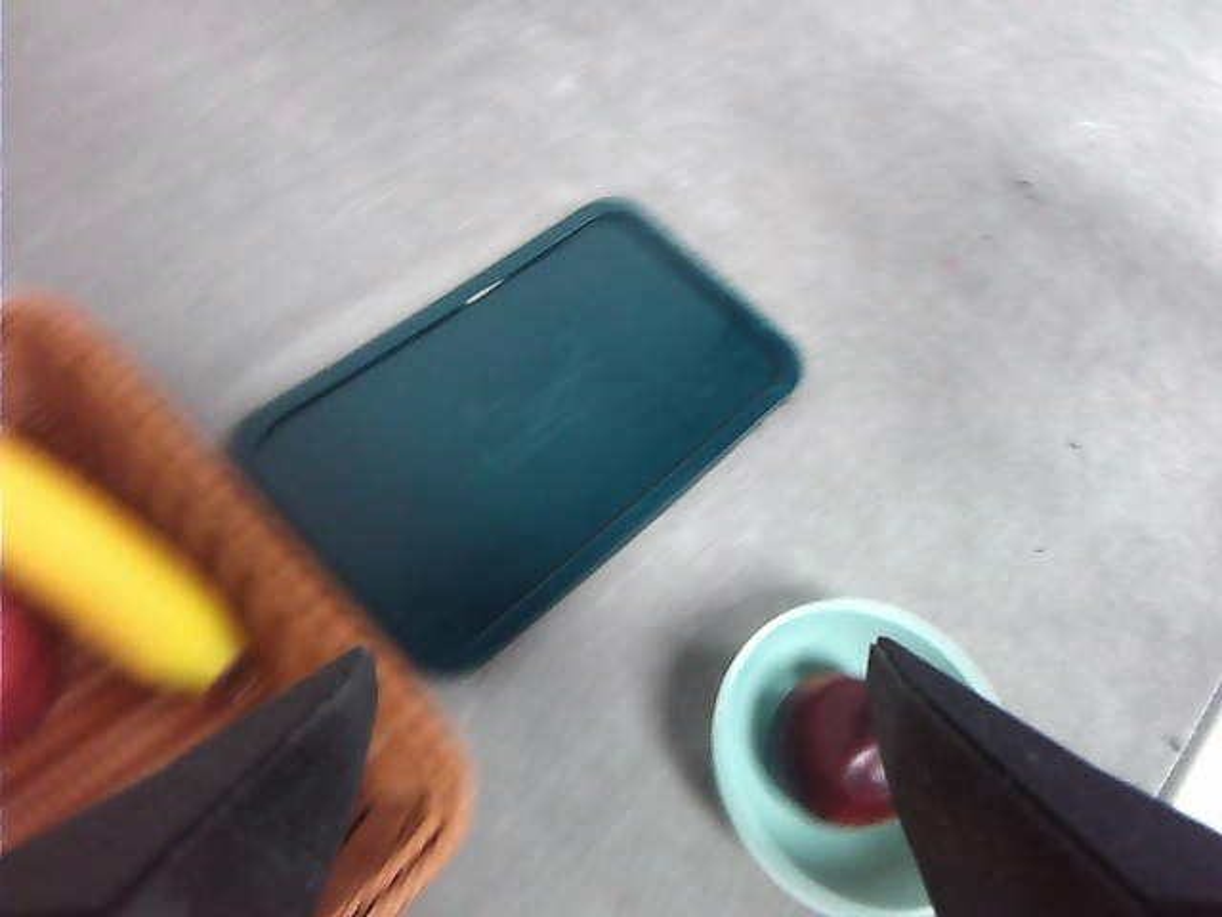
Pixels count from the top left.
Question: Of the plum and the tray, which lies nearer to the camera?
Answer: plum

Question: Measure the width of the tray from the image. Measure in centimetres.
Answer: 16.5

